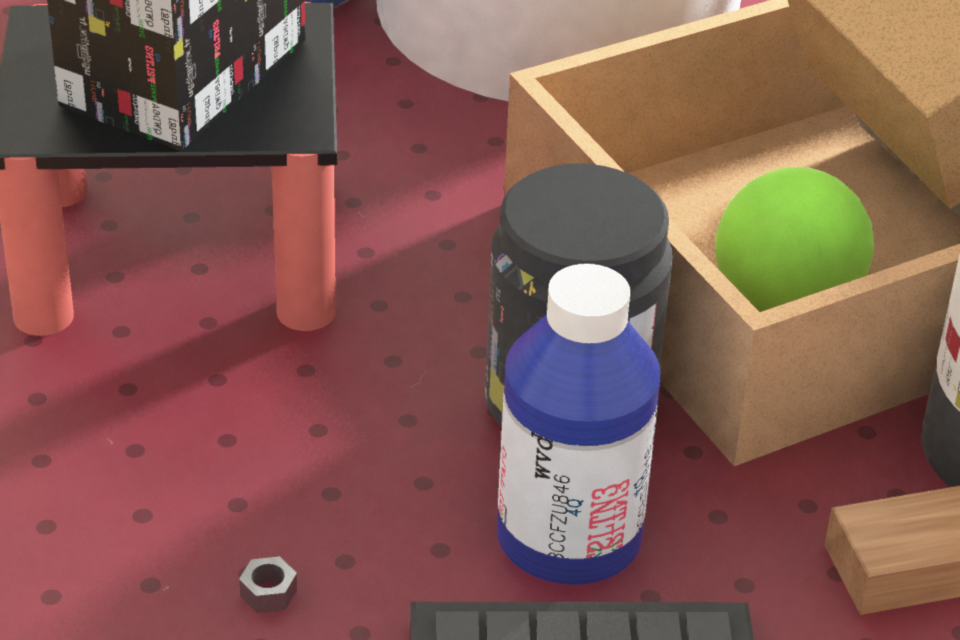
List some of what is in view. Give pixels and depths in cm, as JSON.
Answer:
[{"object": "bottle", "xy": [577, 433], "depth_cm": 83.5}]

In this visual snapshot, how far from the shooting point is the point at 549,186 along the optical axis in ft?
2.990

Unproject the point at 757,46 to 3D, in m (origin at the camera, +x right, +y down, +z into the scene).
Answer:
(0.133, -0.131, 1.082)

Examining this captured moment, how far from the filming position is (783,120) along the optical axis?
1123 mm

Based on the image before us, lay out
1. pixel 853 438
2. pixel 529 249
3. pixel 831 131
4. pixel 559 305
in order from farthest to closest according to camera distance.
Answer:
1. pixel 831 131
2. pixel 853 438
3. pixel 529 249
4. pixel 559 305

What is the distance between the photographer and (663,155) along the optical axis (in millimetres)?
1096

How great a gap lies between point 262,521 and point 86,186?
237 mm

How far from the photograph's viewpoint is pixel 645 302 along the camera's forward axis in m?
0.895

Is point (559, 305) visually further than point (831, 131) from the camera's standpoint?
No

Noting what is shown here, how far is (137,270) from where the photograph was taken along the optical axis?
1.027m

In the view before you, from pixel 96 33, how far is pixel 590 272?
0.236 m

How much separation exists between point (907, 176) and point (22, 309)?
428 mm

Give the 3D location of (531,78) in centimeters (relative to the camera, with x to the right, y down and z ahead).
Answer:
(2.3, -11.0, 102.3)

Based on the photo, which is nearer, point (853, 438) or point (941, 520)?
point (941, 520)

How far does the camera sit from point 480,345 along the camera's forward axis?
99.5 cm

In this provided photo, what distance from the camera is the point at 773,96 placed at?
1109mm

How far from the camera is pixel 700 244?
1.050 metres

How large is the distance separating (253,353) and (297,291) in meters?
0.033
